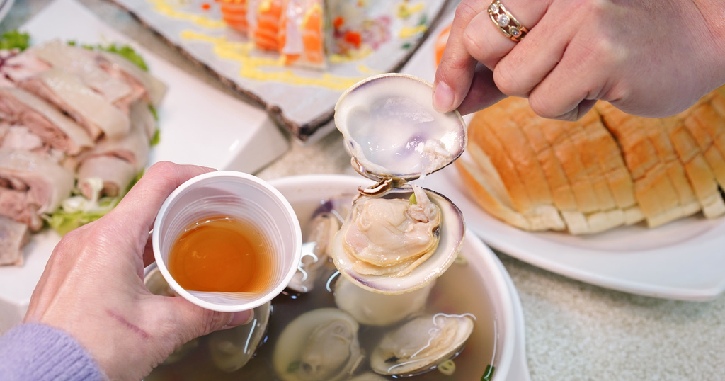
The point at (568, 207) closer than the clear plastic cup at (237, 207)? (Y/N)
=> N
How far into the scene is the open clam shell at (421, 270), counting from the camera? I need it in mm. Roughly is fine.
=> 250 mm
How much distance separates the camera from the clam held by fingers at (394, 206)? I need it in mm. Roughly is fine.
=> 259 mm
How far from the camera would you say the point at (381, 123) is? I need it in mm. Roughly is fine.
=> 272 mm
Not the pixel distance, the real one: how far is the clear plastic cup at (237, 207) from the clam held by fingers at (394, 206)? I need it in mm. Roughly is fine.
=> 75 mm
